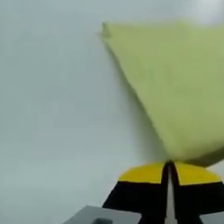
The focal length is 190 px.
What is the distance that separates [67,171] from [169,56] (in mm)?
169

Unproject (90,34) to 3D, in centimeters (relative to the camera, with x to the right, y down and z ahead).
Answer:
(-3.5, -10.6, 25.3)

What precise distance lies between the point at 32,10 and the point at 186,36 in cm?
28.3

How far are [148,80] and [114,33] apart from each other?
103 mm

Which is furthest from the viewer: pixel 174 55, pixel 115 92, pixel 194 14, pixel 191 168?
pixel 194 14

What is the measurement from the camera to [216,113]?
0.153 metres

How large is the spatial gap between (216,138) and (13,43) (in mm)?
274

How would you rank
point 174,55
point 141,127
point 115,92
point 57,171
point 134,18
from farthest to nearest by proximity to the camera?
1. point 134,18
2. point 174,55
3. point 115,92
4. point 141,127
5. point 57,171

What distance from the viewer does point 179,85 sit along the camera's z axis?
17.6cm

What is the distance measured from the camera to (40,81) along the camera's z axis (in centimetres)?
19.2

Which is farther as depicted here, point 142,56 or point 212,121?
point 142,56

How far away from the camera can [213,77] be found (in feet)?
0.608

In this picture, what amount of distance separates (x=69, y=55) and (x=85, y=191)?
156 mm

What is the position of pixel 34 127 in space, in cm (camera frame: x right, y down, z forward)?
(-6.9, 1.5, 15.8)

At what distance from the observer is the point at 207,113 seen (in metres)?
0.153

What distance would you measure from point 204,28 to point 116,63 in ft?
0.617

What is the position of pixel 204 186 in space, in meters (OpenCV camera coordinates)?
(0.041, 0.038, 0.079)

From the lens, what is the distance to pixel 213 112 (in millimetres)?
154

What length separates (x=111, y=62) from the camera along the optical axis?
0.215 metres

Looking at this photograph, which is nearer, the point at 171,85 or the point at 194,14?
the point at 171,85

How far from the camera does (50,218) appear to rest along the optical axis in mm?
112

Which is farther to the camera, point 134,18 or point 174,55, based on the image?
point 134,18

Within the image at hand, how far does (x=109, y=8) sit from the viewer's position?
1.037 ft
